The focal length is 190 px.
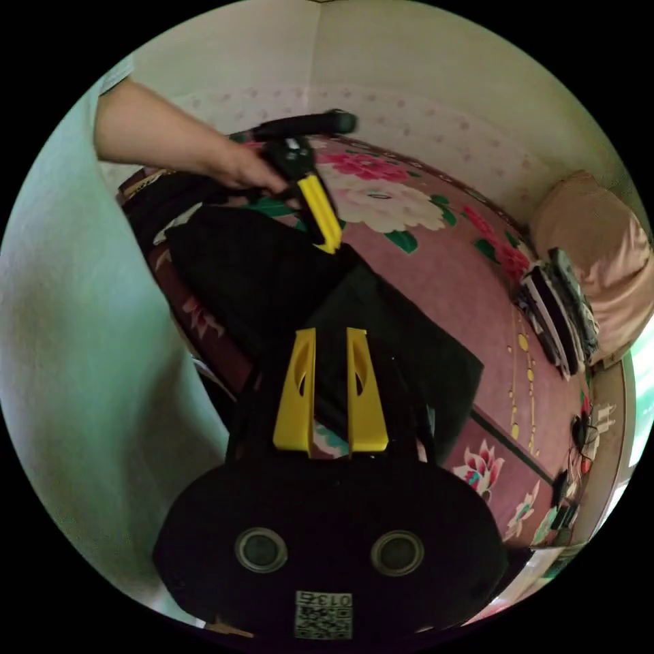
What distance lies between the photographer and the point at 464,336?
0.409 m

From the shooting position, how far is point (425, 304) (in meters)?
0.434

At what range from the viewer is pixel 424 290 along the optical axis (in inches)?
17.96

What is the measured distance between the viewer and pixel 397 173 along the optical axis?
3.136 ft

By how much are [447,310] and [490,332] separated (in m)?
0.165

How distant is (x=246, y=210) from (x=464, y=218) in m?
1.069

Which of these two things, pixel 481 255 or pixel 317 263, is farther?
pixel 481 255

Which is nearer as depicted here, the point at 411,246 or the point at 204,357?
the point at 204,357

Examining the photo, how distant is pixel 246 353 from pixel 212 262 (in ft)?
0.802

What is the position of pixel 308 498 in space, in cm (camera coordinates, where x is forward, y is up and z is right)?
(4.0, -4.5, -0.5)

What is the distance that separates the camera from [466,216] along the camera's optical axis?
2.644 feet

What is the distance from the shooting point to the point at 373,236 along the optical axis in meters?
0.538

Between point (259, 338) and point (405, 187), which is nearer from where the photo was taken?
point (259, 338)

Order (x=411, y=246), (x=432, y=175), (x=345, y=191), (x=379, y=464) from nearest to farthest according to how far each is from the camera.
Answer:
(x=379, y=464), (x=411, y=246), (x=345, y=191), (x=432, y=175)

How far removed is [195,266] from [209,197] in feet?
1.277

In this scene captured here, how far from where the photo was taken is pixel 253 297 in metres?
0.366

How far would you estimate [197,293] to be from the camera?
0.379 m

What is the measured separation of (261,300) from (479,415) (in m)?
0.530

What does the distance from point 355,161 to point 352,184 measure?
0.518 metres

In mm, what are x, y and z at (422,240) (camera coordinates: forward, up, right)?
(574, 316, 322)

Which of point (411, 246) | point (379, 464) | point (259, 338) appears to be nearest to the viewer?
point (379, 464)

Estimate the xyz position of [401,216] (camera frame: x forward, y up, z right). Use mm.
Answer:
(641, 455, 285)

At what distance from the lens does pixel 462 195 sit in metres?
1.033
